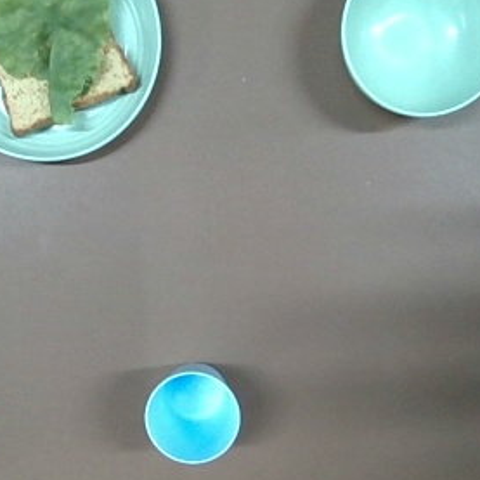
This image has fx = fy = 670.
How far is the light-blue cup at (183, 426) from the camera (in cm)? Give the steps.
Actual size ≈ 8.7 cm
Opposite edges: (159, 450), (226, 384)
Size in pixels = sqrt((226 - 159)^2 + (450 - 384)^2) = 94 px
Distance from the camera = focal length * actual size / size in pixels = 670 * 8.7 / 94 = 62.0 cm
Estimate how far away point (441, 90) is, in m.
0.562
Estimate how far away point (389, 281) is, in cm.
60.7
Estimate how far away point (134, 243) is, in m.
0.607
